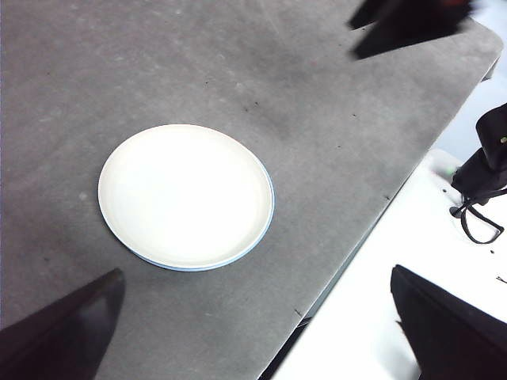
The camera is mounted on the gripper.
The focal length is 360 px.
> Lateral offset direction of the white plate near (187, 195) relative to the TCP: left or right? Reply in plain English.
Measured against the claw, the white plate lies left.
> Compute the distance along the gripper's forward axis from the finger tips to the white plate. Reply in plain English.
Projected onto the approach axis, the distance from the fingertips to the white plate comes to 32.0 cm.
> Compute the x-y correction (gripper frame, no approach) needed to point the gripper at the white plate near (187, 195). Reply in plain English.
The alignment correction needed for the white plate near (187, 195) in the gripper's frame is 9.3 cm left and 9.5 cm down.
